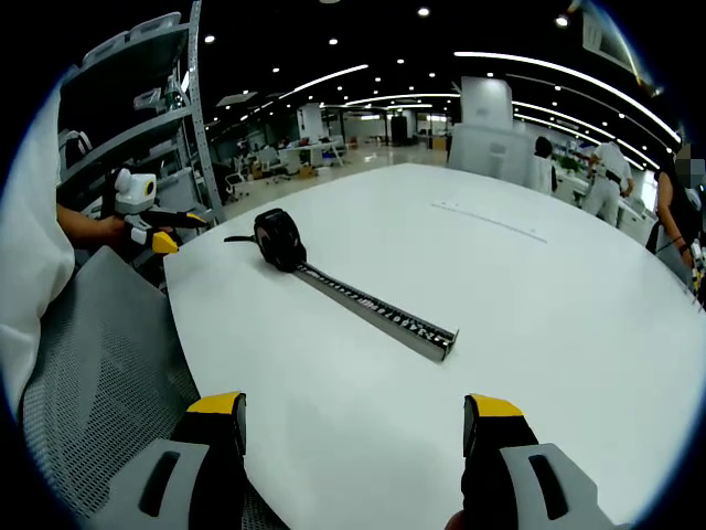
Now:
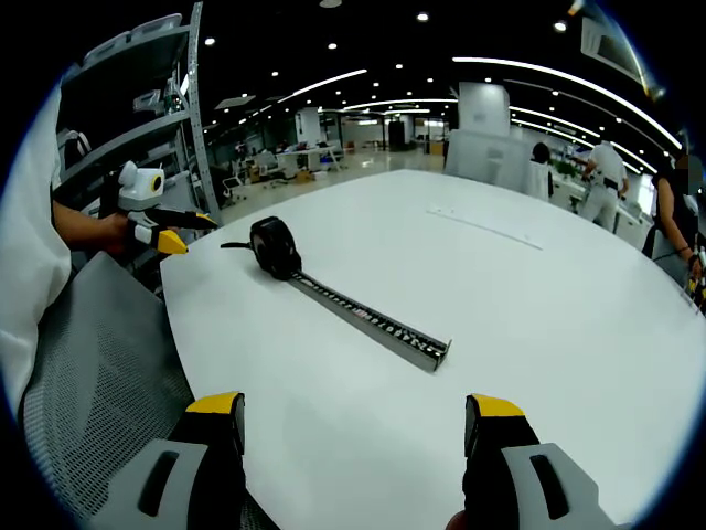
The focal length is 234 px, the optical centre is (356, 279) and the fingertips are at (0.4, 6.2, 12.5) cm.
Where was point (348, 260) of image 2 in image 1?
[353, 251]
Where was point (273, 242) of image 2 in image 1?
[277, 234]
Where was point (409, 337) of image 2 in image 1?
[416, 327]
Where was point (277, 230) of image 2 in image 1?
[281, 222]
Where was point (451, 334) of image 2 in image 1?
[458, 324]
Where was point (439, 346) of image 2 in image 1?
[447, 336]
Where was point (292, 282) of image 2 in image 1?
[298, 273]
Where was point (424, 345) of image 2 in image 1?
[431, 334]
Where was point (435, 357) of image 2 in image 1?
[442, 346]
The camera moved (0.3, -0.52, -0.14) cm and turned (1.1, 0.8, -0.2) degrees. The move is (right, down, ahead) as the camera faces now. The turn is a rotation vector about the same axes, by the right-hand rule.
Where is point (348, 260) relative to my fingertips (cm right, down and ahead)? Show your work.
Match in image 1: (353, 251)
Lens distortion: small
Corrected for the turn = (353, 251) rotated by (-1.1, -0.8, 0.2) degrees = (350, 256)
Disparity in y = 256 - 260 = -4 px, too small to triangulate
Depth ~ 35.4 cm
Right of the camera = (x - centre x) * depth / focal length = (348 - 356) * 35.4 / 234 = -1.2 cm
Down from the camera = (y - centre y) * depth / focal length = (260 - 279) * 35.4 / 234 = -2.9 cm
Offset = (right, down, depth) - fingertips = (-1.2, -2.9, 35.4) - (0.4, 6.2, 12.5) = (-1.6, -9.1, 22.9) cm
Between the fingers? no
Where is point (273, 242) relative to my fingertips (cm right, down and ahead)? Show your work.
Match in image 1: (277, 234)
Lens distortion: small
Corrected for the turn = (277, 234) rotated by (-1.1, -0.8, 0.2) degrees = (274, 238)
Disparity in y = 238 - 242 = -4 px, too small to triangulate
Depth ~ 32.0 cm
Right of the camera ~ -12.0 cm
Down from the camera ~ -5.4 cm
Offset = (right, down, depth) - fingertips = (-12.0, -5.4, 32.0) - (0.4, 6.2, 12.5) = (-12.4, -11.6, 19.5) cm
Between the fingers? no
